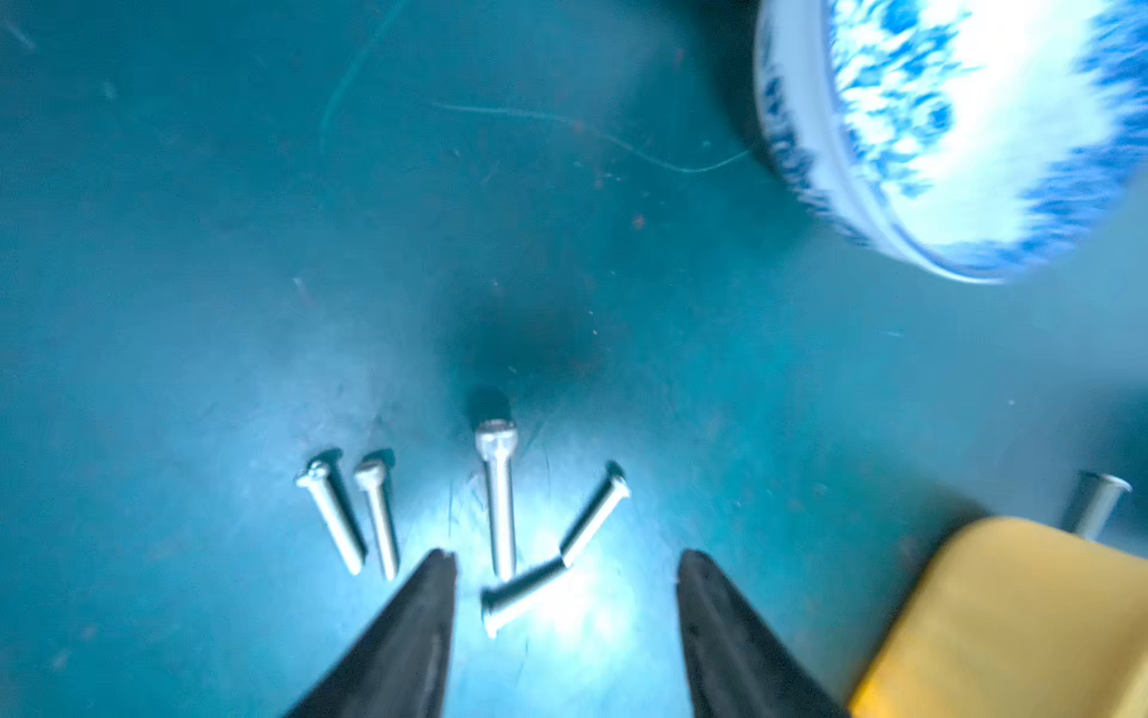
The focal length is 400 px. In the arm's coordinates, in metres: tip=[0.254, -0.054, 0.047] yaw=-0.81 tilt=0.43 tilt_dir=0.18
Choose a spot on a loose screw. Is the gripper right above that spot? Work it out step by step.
Loose screw: pixel (522, 596)
Going straight down, the gripper lands at: (539, 496)
Offset right in the image ≈ -0.006 m
Offset up in the image ≈ -0.031 m
Image right, in the arm's axes = (cos(yaw), sin(yaw)) = (cos(-0.81), sin(-0.81)) = (0.689, -0.724)
Image up, in the arm's axes = (-sin(yaw), cos(yaw)) = (0.724, 0.689)
Move = offset right × image right + offset up × image up = -0.006 × (0.689, -0.724) + (-0.031) × (0.724, 0.689) = (-0.027, -0.017) m
Target = tip + move = (0.254, -0.054) + (-0.027, -0.017) = (0.227, -0.071) m
Distance to move = √((-0.027)² + (-0.017)²) = 0.032 m
Lined up (within 0.02 m)? 0.032 ≥ 0.02, so no
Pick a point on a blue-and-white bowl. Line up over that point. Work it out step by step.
Blue-and-white bowl: pixel (951, 124)
Going straight down, the gripper lands at: (539, 496)
Offset right in the image ≈ 0.136 m
Offset up in the image ≈ 0.116 m
Image right, in the arm's axes = (cos(yaw), sin(yaw)) = (cos(-0.81), sin(-0.81)) = (0.689, -0.724)
Image up, in the arm's axes = (-sin(yaw), cos(yaw)) = (0.724, 0.689)
Move = offset right × image right + offset up × image up = 0.136 × (0.689, -0.724) + 0.116 × (0.724, 0.689) = (0.178, -0.019) m
Target = tip + move = (0.254, -0.054) + (0.178, -0.019) = (0.432, -0.073) m
Distance to move = √(0.178² + (-0.019)²) = 0.179 m
Already lined up (within 0.02 m)? 0.179 ≥ 0.02, so no
